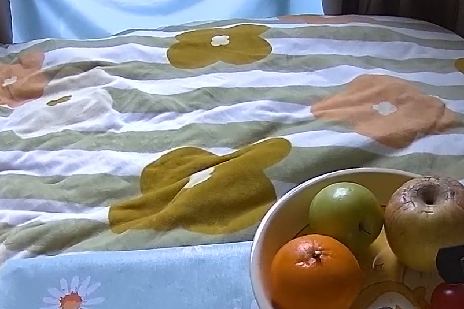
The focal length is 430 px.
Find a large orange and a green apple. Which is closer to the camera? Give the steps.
Large orange: pixel (316, 276), depth ~ 26.2 cm
Green apple: pixel (345, 211), depth ~ 30.4 cm
Comparison: 26.2 < 30.4
Closer: large orange
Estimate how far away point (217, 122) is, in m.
0.822
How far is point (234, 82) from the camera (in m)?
0.923
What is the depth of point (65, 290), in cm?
32.7
